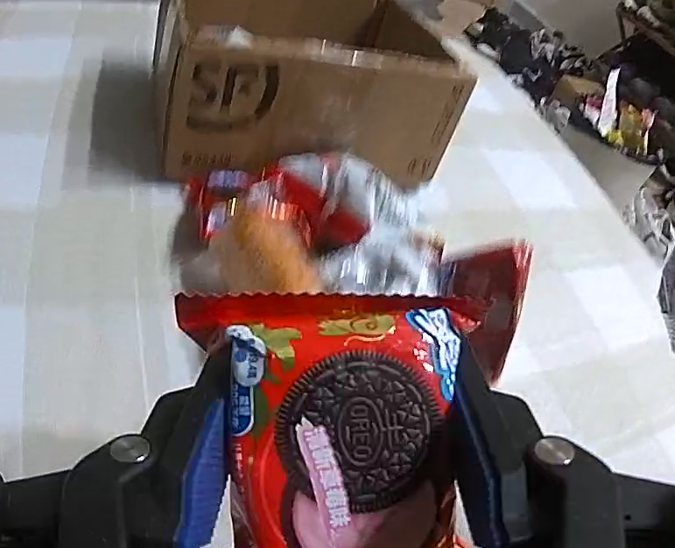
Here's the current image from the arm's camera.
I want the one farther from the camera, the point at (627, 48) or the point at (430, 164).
The point at (627, 48).

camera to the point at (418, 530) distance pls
Roughly 9.9 centimetres.

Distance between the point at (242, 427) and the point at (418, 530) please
Roughly 4.1 centimetres.

